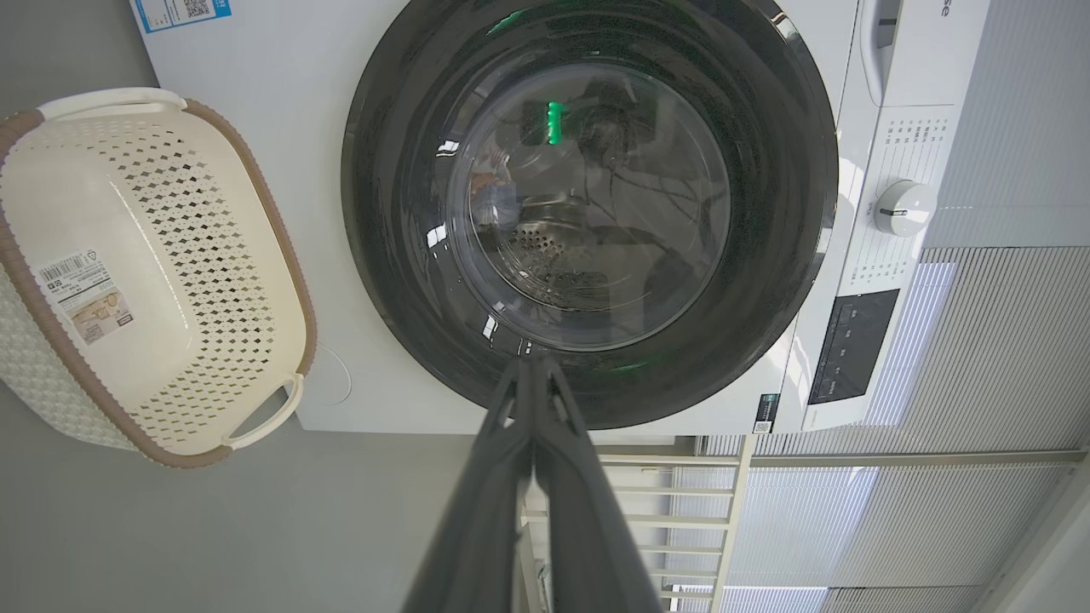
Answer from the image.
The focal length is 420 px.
In reality, the knob located at (906, 207) is 0.05 metres wide.
The scene depth at the knob located at (906, 207) is 0.37 metres.
